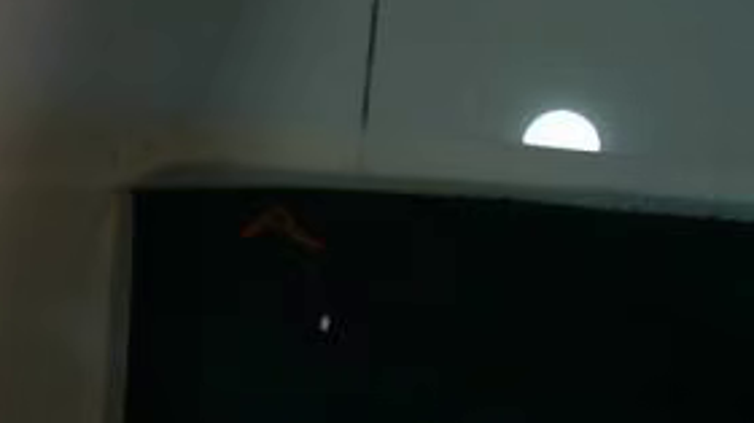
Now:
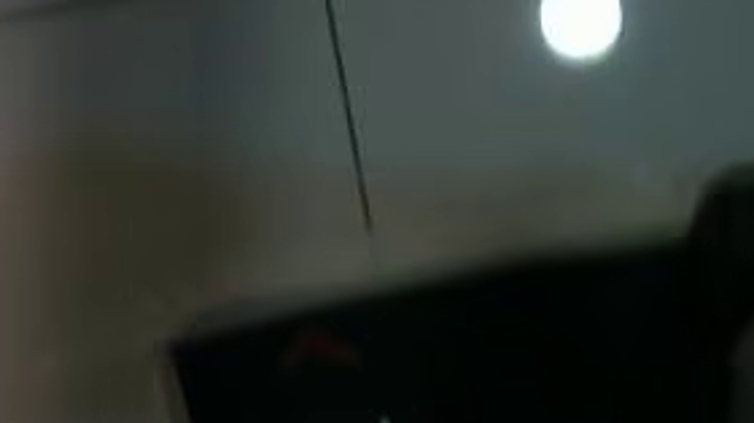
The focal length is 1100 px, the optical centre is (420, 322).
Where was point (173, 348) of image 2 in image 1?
[136, 193]
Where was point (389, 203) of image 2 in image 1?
[390, 105]
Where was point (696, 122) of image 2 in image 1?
[700, 104]
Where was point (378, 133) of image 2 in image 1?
[398, 37]
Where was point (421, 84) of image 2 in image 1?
[451, 2]
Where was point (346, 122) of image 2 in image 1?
[370, 18]
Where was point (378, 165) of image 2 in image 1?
[390, 67]
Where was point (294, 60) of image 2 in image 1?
out of view
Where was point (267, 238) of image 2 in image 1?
[263, 107]
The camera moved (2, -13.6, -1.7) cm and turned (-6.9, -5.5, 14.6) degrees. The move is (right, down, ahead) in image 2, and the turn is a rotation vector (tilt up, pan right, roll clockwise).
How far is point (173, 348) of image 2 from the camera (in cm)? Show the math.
Same point in image 1: (136, 193)
Lens distortion: small
With the camera's turn undone = (136, 193) rotated by (6.9, 5.5, -14.6) degrees = (202, 125)
Parallax in y = 125 - 348 = -223 px
Pixels from centre = 125 - 322 = -197 px
Depth = (focal length * move down - pixels from centre * move ahead) / parallax = (1100 * (-13.6) - (-197) * (-1.7)) / (-223) = (-14960 - 334.9) / (-223) = -15294.9 / (-223) = 68.6 cm
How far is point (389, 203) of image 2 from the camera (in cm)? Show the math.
Same point in image 1: (390, 105)
Lens distortion: small
With the camera's turn undone = (390, 105) rotated by (6.9, 5.5, -14.6) degrees = (423, -34)
Parallax in y = -34 - 203 = -237 px
Pixels from centre = -34 - 322 = -356 px
Depth = (focal length * move down - pixels from centre * move ahead) / parallax = (1100 * (-13.6) - (-356) * (-1.7)) / (-237) = (-14960 - 605.2) / (-237) = -15565.2 / (-237) = 65.7 cm
